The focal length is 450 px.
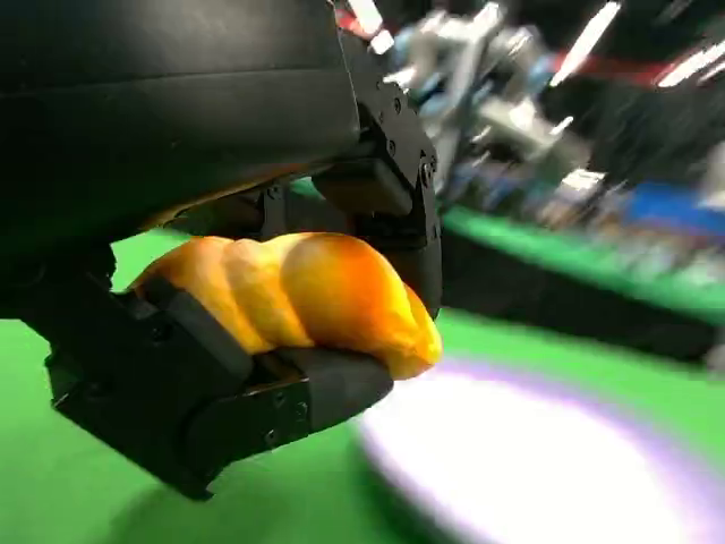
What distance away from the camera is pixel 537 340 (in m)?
0.529

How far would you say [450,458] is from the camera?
23.1 cm

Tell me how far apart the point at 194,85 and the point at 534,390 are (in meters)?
0.318

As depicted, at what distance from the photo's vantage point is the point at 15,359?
239 millimetres

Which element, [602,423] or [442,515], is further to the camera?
[602,423]

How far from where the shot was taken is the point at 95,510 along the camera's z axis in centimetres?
15.2

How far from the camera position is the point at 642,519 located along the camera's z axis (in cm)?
21.1

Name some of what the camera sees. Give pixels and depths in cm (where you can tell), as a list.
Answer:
- plate [532, 464]: 24.3 cm
- bread [299, 298]

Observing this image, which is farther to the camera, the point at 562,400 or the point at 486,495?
the point at 562,400

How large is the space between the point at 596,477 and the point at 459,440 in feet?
0.249

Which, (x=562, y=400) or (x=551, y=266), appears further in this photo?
(x=551, y=266)

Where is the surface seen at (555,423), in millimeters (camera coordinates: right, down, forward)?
(125, 100, 296)

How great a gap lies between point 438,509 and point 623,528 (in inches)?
4.11

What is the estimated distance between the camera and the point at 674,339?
990mm

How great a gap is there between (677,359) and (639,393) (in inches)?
29.39

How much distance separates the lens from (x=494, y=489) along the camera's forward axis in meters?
0.213

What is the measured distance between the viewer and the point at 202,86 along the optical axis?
0.064m

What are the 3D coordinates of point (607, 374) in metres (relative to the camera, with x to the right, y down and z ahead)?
(0.242, 0.103, 0.449)
